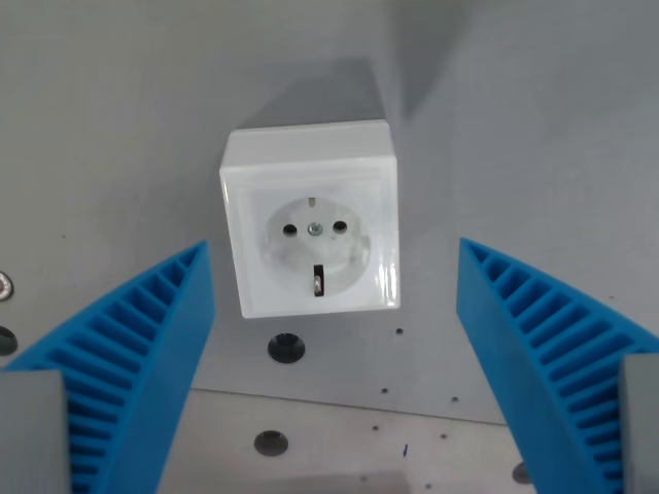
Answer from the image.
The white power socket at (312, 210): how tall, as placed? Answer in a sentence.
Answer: As it sits, the white power socket at (312, 210) is 0.050 m tall.
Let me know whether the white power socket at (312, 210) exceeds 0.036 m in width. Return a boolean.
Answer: True
